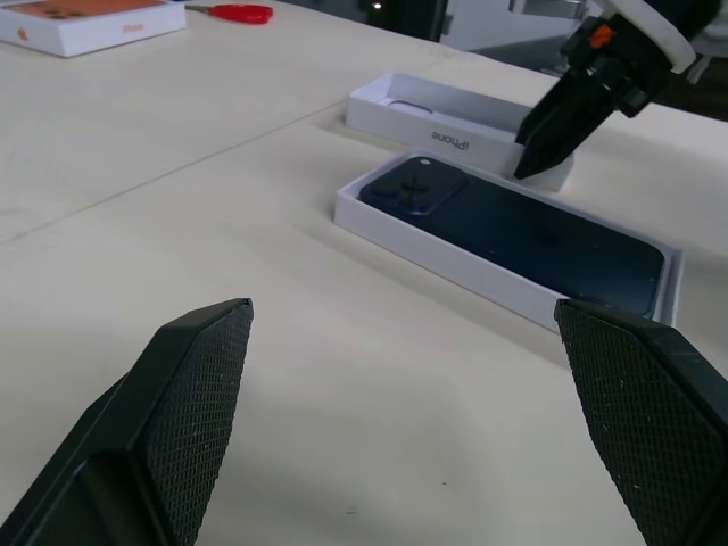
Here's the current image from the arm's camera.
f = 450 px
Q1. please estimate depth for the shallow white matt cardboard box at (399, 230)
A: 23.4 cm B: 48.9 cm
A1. A

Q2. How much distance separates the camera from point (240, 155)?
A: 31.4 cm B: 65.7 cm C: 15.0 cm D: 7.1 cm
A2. A

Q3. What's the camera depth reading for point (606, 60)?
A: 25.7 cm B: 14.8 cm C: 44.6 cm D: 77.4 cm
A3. A

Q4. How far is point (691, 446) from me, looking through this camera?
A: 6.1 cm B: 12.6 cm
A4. A

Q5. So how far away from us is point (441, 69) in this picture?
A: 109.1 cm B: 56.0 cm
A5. B

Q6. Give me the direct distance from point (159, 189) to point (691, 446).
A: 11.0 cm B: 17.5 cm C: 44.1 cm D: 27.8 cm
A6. D

